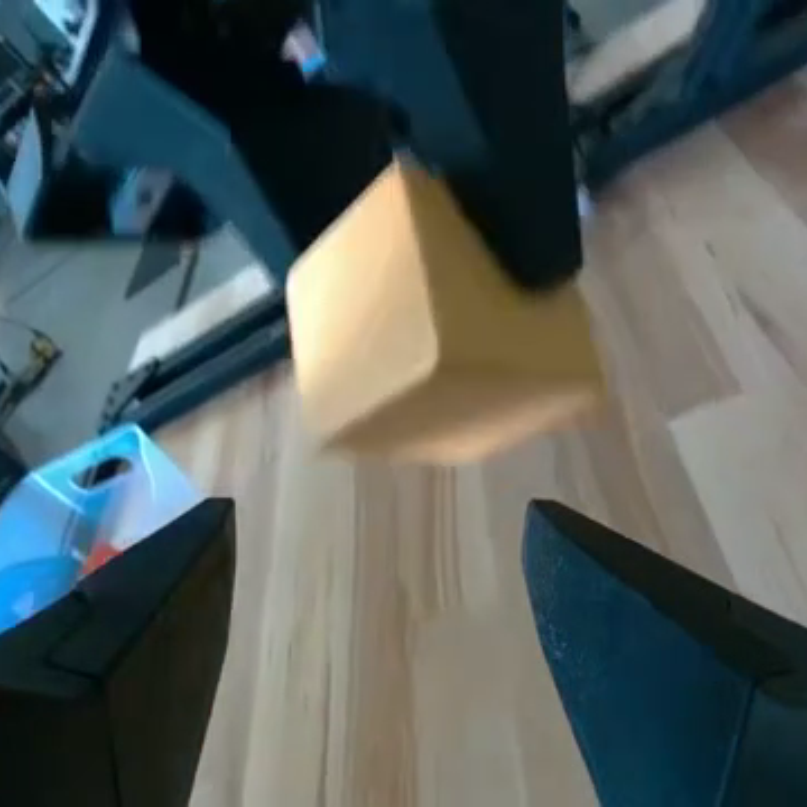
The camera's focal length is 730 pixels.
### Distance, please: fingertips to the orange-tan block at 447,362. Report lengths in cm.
3.8 cm.

